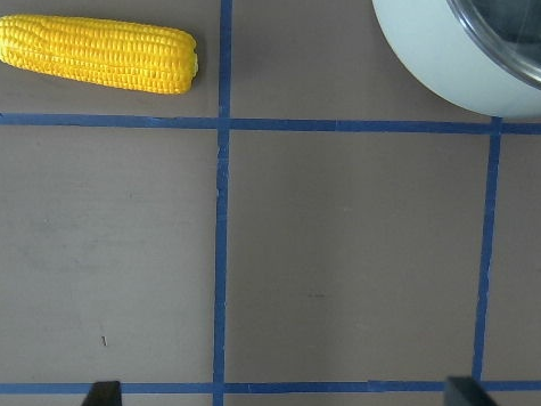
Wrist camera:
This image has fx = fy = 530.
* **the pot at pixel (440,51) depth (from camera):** 37cm.
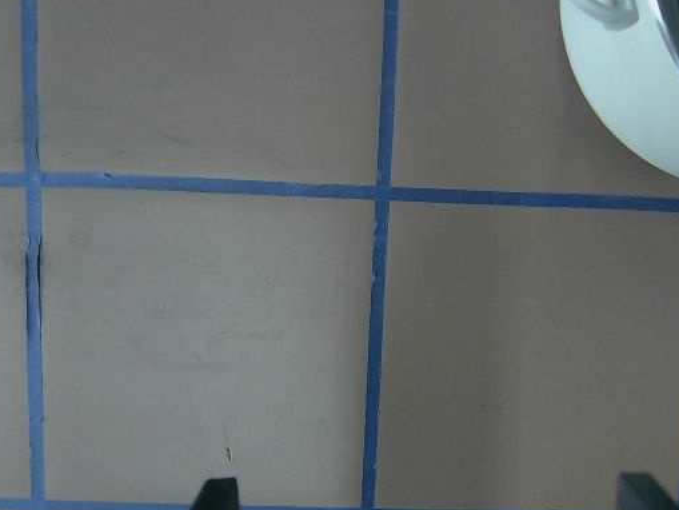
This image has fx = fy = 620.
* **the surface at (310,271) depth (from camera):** 44cm.
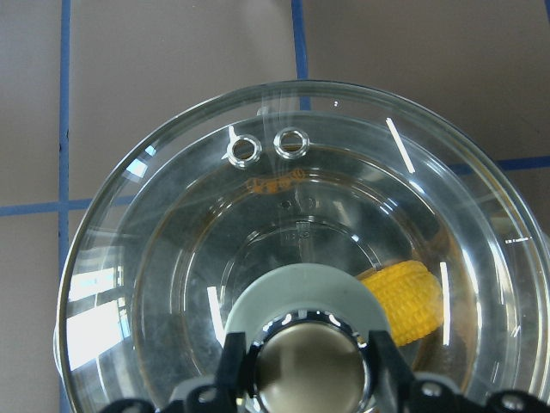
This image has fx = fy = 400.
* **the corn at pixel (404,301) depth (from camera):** 22cm.
